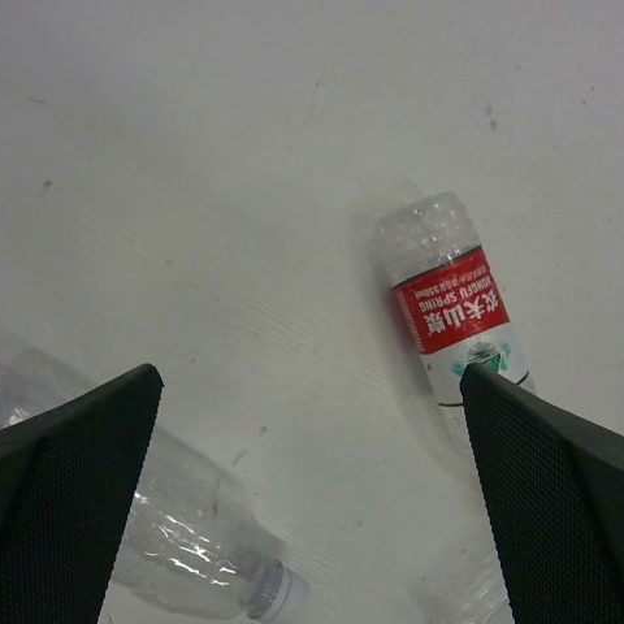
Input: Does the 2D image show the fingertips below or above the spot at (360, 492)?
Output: above
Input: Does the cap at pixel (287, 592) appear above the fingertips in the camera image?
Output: no
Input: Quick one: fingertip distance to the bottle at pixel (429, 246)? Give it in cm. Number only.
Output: 18.2
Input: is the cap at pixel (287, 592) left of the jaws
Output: yes
